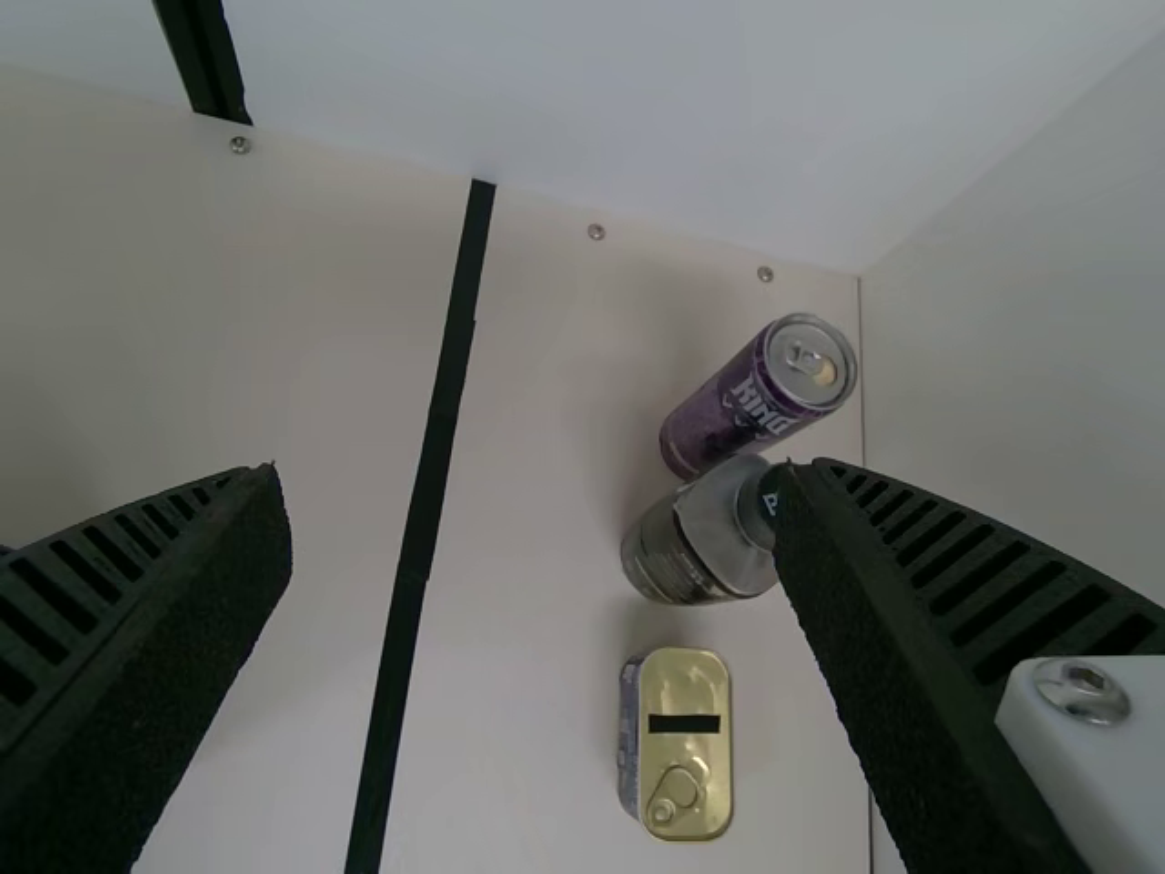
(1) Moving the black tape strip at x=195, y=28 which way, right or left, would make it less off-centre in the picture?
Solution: right
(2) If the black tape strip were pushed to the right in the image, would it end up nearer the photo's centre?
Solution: yes
